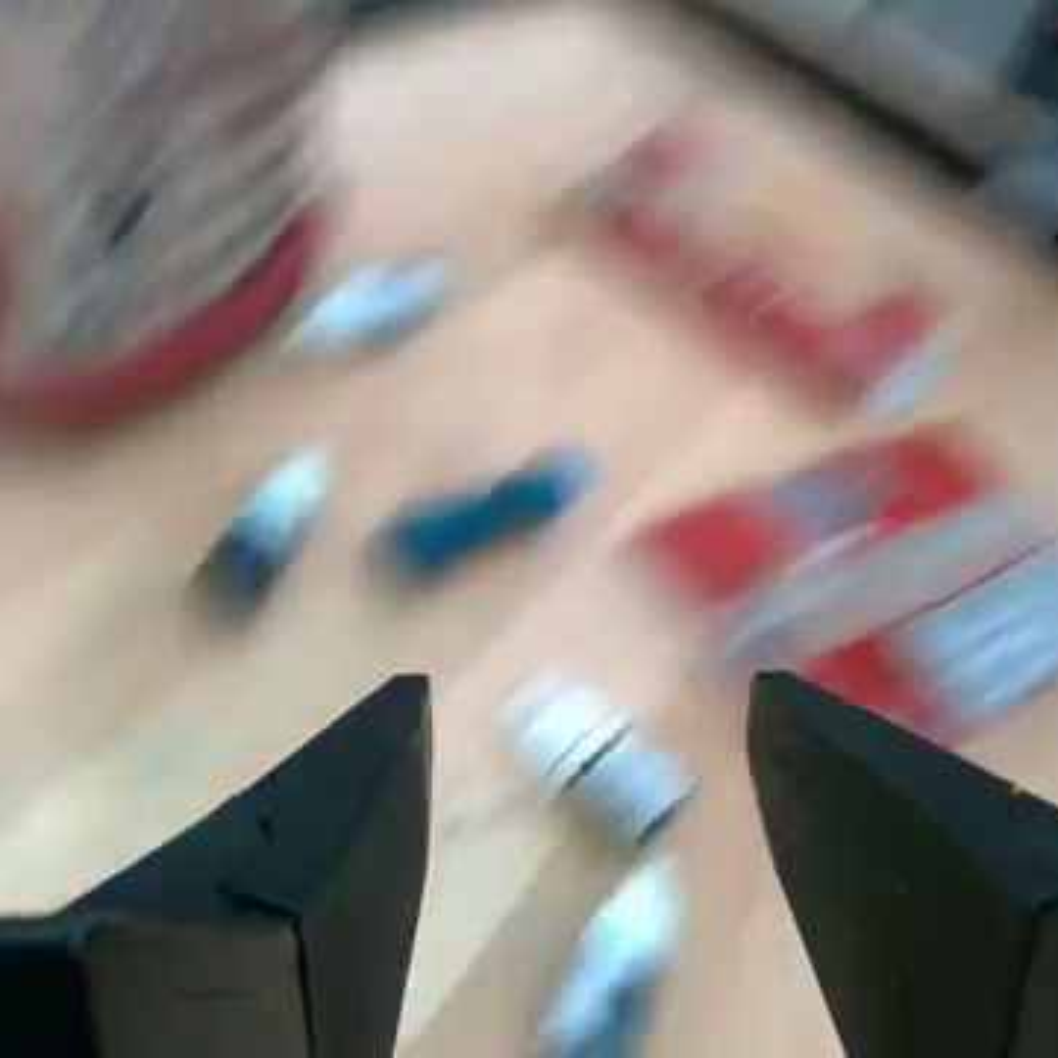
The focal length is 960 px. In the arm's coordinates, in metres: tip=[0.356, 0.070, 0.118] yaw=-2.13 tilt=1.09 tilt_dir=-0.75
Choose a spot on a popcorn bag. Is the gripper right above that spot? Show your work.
Popcorn bag: at (51, 245)
Spot straight below the gripper: (348, 995)
Gap right in the picture ~ -0.097 m
Gap up in the picture ~ 0.135 m
Picture right, in the arm's axes = (cos(yaw), sin(yaw)) = (cos(-2.13), sin(-2.13)) = (-0.531, -0.848)
Picture up, in the arm's axes = (-sin(yaw), cos(yaw)) = (0.848, -0.531)
Move = gap right * picture right + gap up * picture up = -0.097 * (-0.531, -0.848) + 0.135 * (0.848, -0.531) = (0.166, 0.011) m
New position = tip + move = (0.356, 0.070) + (0.166, 0.011) = (0.522, 0.081) m
Length of the move = sqrt(0.166**2 + 0.011**2) = 0.166 m
Lined up (within 0.02 m)? 0.166 >= 0.02, so no
